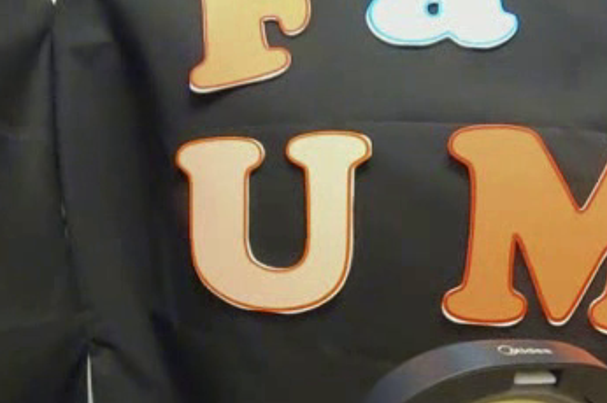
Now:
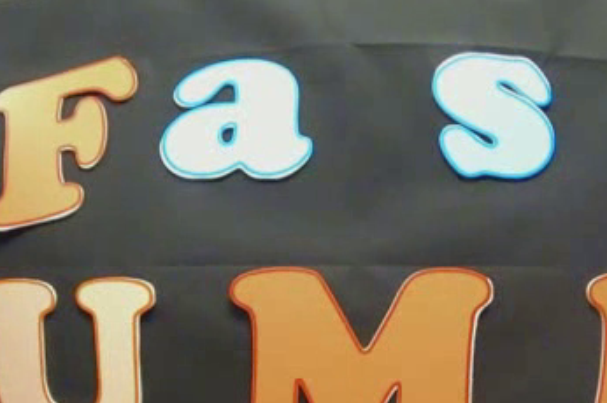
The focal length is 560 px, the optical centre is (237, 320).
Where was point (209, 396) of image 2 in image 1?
[421, 253]
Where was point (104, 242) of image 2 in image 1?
[311, 103]
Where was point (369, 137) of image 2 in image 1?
[569, 18]
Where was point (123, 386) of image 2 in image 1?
[334, 238]
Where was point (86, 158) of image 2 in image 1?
[291, 26]
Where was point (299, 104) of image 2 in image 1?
out of view
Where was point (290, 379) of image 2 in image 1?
[507, 234]
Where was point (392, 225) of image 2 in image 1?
[599, 96]
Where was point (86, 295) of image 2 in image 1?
[298, 148]
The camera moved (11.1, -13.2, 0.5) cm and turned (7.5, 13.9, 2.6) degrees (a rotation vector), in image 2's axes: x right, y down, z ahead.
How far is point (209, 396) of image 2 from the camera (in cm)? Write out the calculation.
Match in image 1: (421, 253)
Lens distortion: too large to triangulate
Depth by eye ≈ 79.6 cm
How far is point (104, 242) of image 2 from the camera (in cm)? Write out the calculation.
Match in image 1: (311, 103)
Lens distortion: too large to triangulate
Depth by eye ≈ 83.6 cm
